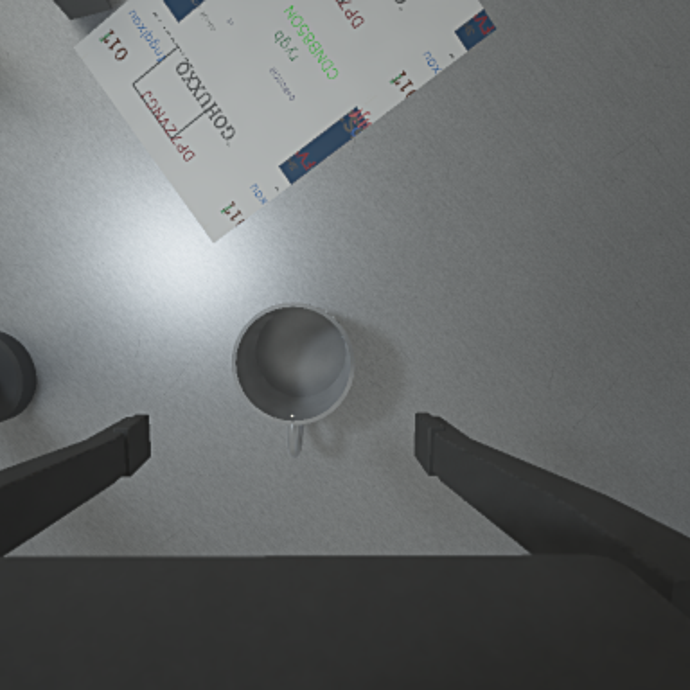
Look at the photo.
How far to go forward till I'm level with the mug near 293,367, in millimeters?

Around 196 millimeters forward.

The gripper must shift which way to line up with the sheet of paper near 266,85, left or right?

Looks like left.

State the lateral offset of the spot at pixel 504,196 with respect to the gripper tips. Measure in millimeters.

Roughly 179 millimeters right.

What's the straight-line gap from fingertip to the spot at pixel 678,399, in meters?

Something like 0.382 meters.

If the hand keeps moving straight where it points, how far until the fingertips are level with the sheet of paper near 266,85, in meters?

Close to 0.207 meters.

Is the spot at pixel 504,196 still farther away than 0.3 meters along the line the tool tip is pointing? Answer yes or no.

No.

